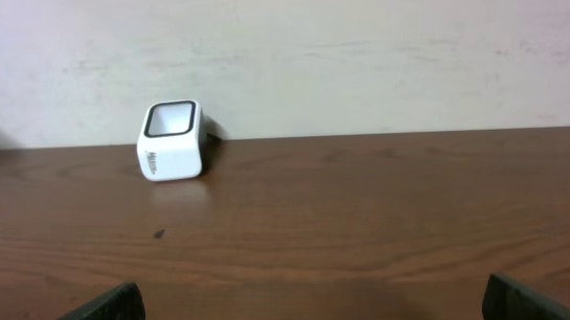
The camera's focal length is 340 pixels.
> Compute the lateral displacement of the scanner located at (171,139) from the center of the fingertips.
From here, 0.195m to the left.
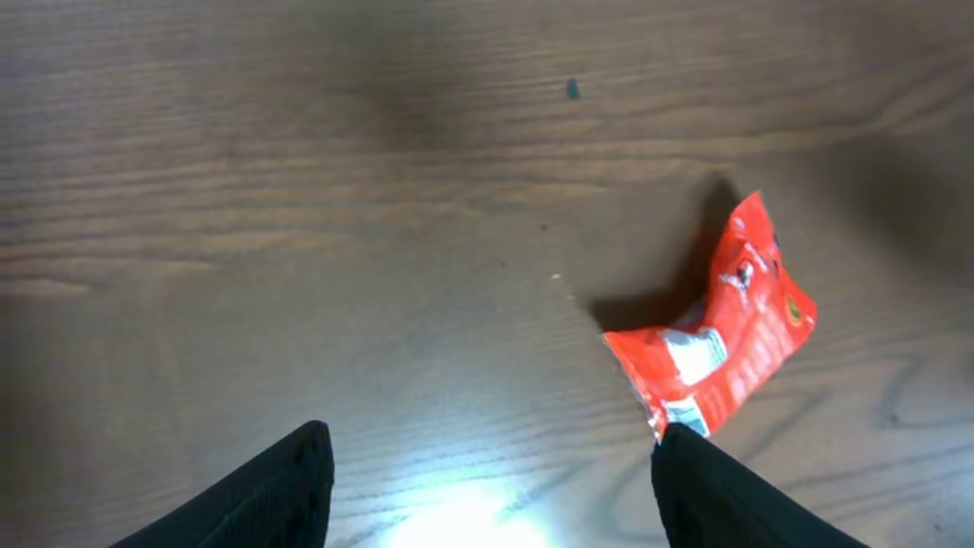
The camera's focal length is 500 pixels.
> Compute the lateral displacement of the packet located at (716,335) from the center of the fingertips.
From here, 0.140m to the right.
